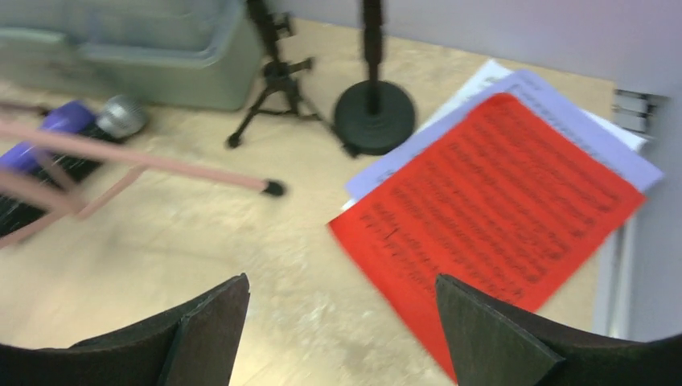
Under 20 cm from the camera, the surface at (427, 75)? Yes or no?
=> no
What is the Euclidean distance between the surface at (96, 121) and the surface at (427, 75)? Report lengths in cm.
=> 44.3
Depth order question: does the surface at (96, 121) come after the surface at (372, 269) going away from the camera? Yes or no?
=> yes
